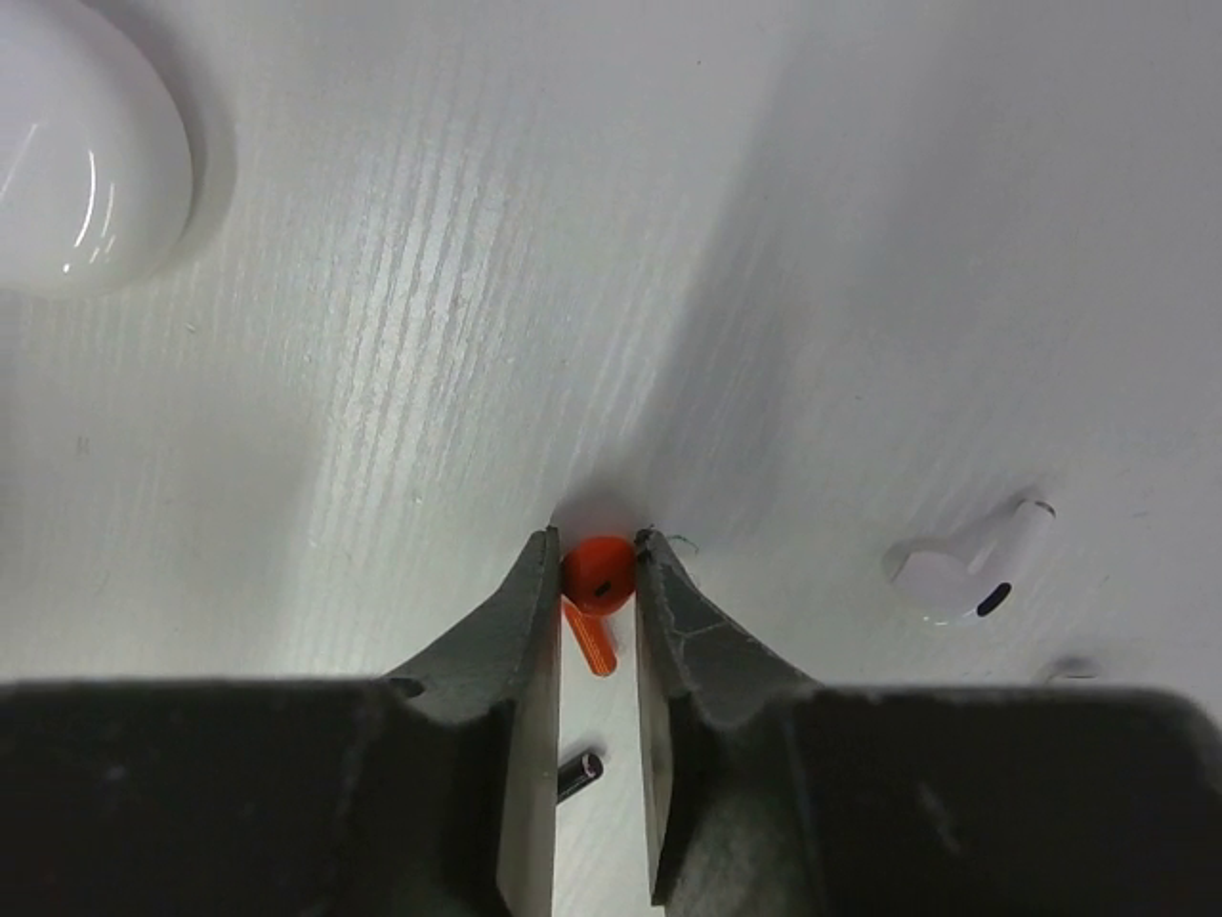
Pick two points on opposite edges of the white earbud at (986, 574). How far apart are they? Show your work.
True size ~ 1.6 cm
Edges: (966, 530), (1000, 604)
Apparent size = sqrt((1000 - 966)**2 + (604 - 530)**2) = 81 px
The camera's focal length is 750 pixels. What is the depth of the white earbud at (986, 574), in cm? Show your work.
Distance = focal length * true size / apparent size = 750 * 1.6 / 81 = 14.8 cm
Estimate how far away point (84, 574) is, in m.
0.17
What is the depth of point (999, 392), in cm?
13.4
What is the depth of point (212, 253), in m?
0.14
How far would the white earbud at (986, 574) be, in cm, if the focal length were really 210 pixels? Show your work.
Distance = focal length * true size / apparent size = 210 * 1.6 / 81 = 4.1 cm
